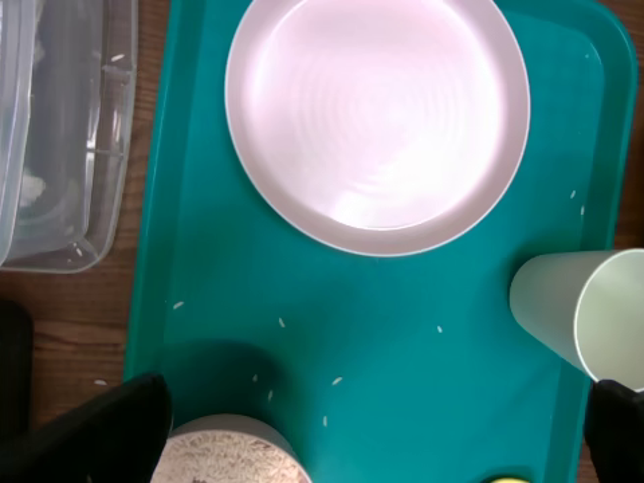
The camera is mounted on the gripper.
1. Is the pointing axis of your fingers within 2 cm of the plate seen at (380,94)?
No.
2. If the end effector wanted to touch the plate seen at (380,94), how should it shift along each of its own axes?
0.1 cm right, 3.5 cm up and 21.9 cm forward.
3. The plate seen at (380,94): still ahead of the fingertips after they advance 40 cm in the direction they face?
No.
